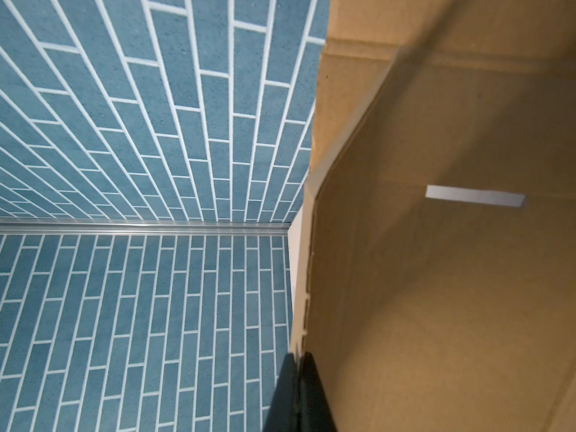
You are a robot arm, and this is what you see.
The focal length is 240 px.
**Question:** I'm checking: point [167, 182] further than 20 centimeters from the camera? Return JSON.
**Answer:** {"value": true}

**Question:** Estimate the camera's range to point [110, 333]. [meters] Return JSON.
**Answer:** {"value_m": 0.619}

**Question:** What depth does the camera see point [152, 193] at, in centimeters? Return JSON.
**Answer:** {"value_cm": 58.6}

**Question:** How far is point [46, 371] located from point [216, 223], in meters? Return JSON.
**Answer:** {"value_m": 0.500}

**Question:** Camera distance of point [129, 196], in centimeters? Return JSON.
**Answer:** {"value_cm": 59.4}

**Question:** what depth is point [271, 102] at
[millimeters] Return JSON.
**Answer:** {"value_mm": 369}

